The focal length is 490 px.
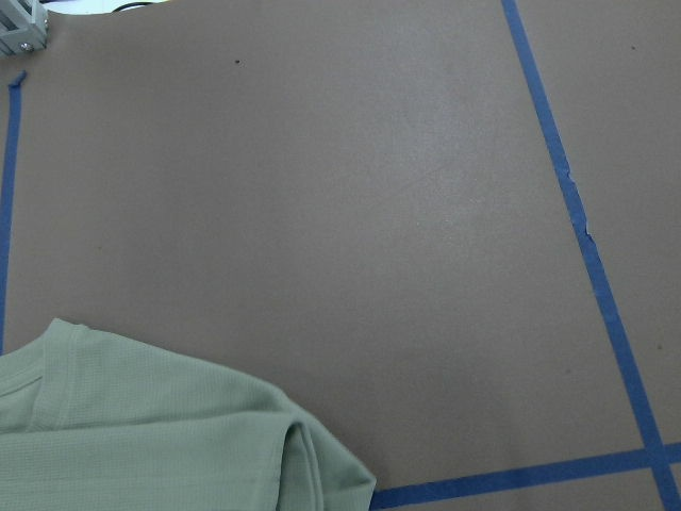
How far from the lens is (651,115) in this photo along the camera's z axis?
33.5 cm

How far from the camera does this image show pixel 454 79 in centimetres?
36.1

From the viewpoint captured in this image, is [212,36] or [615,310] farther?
[212,36]

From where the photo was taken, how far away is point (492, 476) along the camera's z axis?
0.903 ft

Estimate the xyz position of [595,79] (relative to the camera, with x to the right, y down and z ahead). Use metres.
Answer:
(0.180, -0.124, 0.349)

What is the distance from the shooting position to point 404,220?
1.083ft

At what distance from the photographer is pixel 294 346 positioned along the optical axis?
309mm

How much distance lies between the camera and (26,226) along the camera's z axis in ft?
1.178

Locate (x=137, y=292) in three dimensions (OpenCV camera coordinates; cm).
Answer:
(-13.8, 2.6, 33.3)

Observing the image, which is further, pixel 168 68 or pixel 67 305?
pixel 168 68

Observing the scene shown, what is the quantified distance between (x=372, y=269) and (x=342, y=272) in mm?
20

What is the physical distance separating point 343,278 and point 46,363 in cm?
20.2

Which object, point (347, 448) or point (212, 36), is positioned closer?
point (347, 448)

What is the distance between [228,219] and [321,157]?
0.080 meters

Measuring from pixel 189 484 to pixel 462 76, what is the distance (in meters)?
0.328

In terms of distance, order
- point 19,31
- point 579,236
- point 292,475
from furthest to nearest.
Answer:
point 19,31 → point 579,236 → point 292,475

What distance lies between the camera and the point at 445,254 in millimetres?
320

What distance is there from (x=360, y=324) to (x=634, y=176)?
205 millimetres

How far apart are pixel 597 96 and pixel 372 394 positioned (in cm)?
25.7

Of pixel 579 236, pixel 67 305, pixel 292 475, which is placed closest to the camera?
pixel 292 475

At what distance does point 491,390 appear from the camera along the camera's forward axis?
0.952 ft

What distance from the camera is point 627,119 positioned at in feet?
1.104

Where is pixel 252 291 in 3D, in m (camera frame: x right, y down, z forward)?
(-0.059, 0.025, 0.325)
